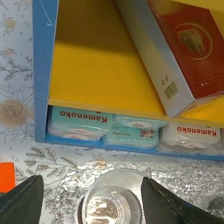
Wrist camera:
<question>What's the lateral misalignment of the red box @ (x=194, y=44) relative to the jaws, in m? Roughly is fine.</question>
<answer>0.08 m right</answer>
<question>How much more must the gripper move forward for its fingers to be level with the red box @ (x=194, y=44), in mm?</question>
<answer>118 mm</answer>
